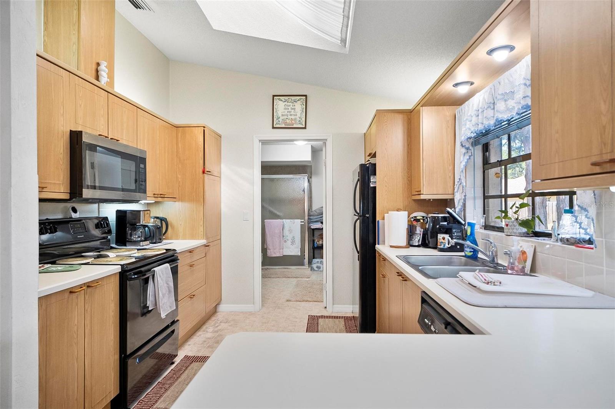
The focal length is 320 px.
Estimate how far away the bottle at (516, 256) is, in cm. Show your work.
Edges: (515, 238), (513, 274)
True span ≈ 19.7 cm
Span in the image = sqrt((515 - 513)^2 + (274 - 238)^2) = 36 px
Distance = focal length * true span / span in the image = 320 * 19.7 / 36 = 175.1 cm
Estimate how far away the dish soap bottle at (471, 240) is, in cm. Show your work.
Edges: (471, 221), (471, 258)
True span ≈ 26.1 cm
Span in the image = 258 - 221 = 37 px
Distance = focal length * true span / span in the image = 320 * 26.1 / 37 = 225.7 cm
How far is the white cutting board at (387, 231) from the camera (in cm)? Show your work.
Edges: (386, 213), (386, 245)
True span ≈ 29.8 cm
Span in the image = 245 - 213 = 32 px
Distance = focal length * true span / span in the image = 320 * 29.8 / 32 = 298.0 cm
